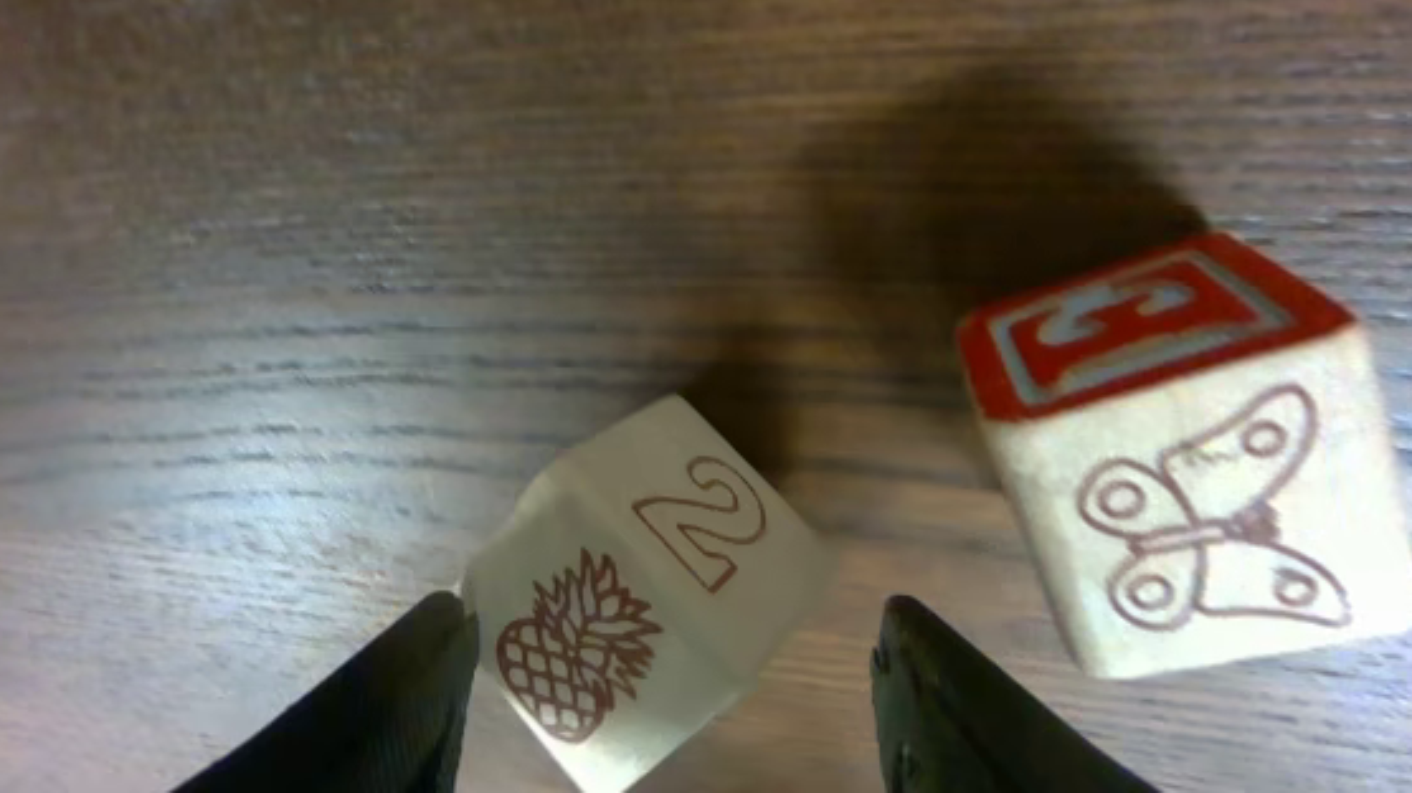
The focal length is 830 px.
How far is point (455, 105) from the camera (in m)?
0.105
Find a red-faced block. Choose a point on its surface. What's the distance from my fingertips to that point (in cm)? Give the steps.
Where the fingertips would meet: at (668, 636), depth ≈ 9.5 cm
Red-faced block: at (1174, 388), depth ≈ 6.9 cm
Forward = object depth - fingertip depth = 6.9 - 9.5 = -2.6 cm
Right of the fingertips ≈ 4.3 cm
Down from the fingertips ≈ -3.0 cm
Straight-line distance = √(forward² + right² + down²) = √((-2.6)² + 4.3² + (-3.0)²) = 5.9 cm
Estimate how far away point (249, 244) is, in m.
0.119
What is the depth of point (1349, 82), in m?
0.083
